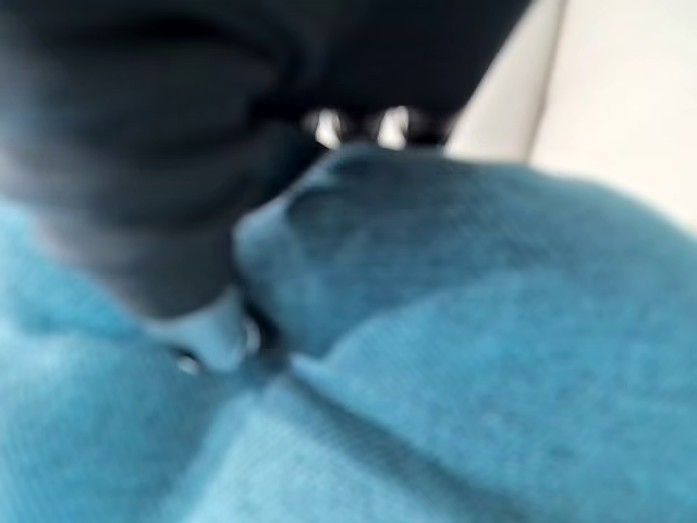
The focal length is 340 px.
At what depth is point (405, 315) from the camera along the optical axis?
0.092m

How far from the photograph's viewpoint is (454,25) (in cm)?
6.0

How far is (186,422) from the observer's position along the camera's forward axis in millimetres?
98

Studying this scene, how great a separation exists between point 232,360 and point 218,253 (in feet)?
0.122

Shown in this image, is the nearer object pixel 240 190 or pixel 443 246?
pixel 240 190

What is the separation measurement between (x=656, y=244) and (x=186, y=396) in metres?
0.129

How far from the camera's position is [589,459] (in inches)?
3.06

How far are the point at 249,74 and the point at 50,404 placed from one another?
9.6cm

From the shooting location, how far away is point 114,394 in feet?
0.309

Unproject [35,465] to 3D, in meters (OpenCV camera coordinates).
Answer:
(-0.075, 0.047, 0.086)

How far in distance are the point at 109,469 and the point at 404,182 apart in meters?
0.111

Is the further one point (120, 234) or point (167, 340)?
point (167, 340)

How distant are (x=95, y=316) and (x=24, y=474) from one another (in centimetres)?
4.2

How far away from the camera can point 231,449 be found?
0.314ft

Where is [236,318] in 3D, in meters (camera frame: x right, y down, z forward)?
(-0.025, 0.011, 0.090)

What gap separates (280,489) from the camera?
0.085 meters

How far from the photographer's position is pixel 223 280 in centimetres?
7.9

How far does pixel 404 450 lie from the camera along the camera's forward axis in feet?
0.279

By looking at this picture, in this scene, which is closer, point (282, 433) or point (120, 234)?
point (120, 234)

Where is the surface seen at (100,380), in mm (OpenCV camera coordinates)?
(-63, 28, 94)
